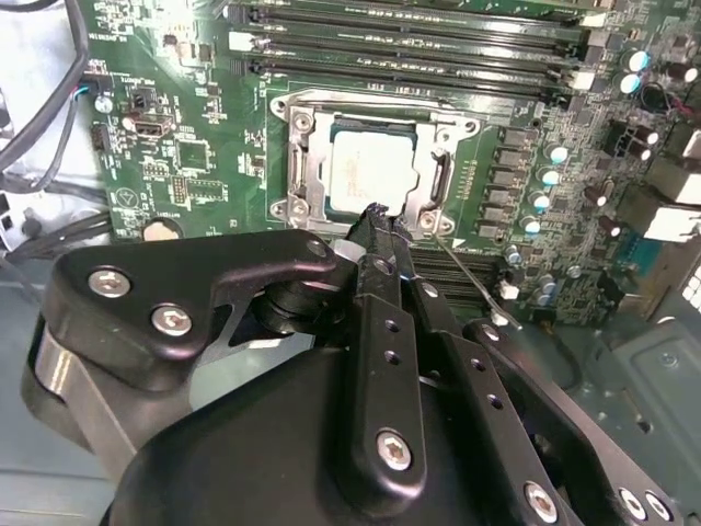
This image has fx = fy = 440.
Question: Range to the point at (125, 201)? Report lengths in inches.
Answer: 9.5 inches

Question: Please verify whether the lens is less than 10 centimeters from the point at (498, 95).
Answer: no

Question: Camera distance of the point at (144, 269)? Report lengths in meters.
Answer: 0.076 meters

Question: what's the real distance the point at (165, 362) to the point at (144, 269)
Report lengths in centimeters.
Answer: 2.0 centimeters

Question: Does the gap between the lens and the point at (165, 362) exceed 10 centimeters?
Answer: no

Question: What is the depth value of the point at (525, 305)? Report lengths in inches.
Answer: 10.6 inches

